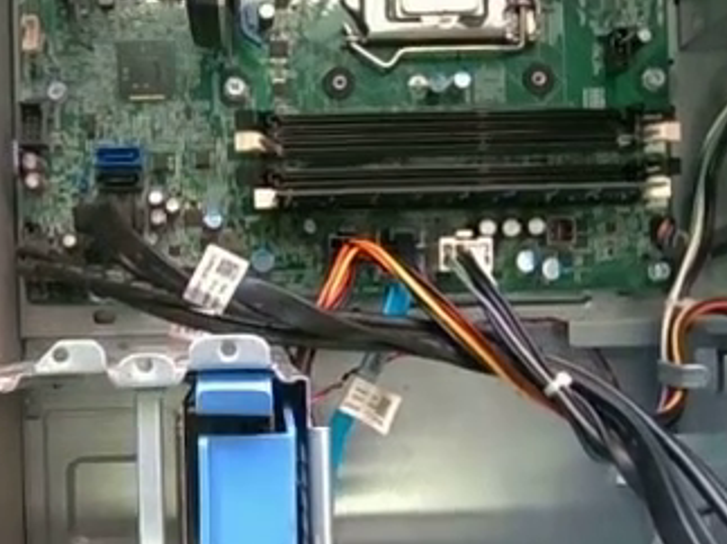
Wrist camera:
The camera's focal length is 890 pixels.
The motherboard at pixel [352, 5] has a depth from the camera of thirty-four centimetres.
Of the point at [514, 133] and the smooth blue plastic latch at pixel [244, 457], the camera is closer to the smooth blue plastic latch at pixel [244, 457].
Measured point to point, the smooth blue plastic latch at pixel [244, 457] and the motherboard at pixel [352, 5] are twenty-one centimetres apart.
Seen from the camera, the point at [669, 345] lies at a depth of thirty-four centimetres.
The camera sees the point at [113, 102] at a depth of thirty-three centimetres.
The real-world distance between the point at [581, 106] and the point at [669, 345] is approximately nine centimetres.
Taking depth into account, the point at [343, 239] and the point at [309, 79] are seven centimetres apart.
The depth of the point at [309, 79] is thirty-four centimetres.
